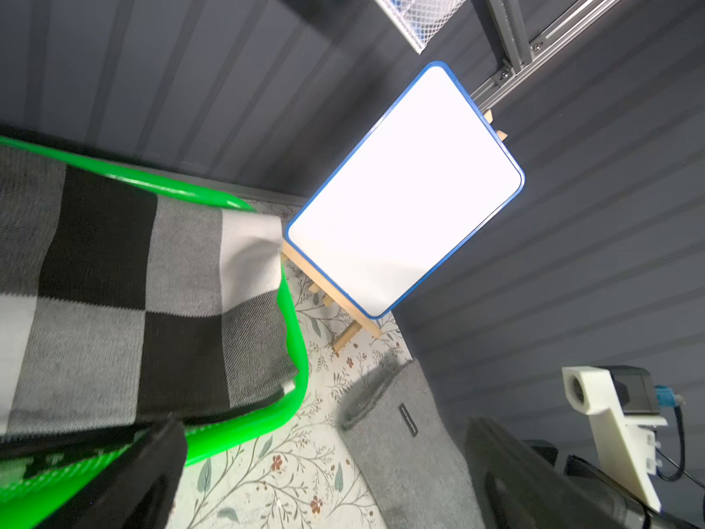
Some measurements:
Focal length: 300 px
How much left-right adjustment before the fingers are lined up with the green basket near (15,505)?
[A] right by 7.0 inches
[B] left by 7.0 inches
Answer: B
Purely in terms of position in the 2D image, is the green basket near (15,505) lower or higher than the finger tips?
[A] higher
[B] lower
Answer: B
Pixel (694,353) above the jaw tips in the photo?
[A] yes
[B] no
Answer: A
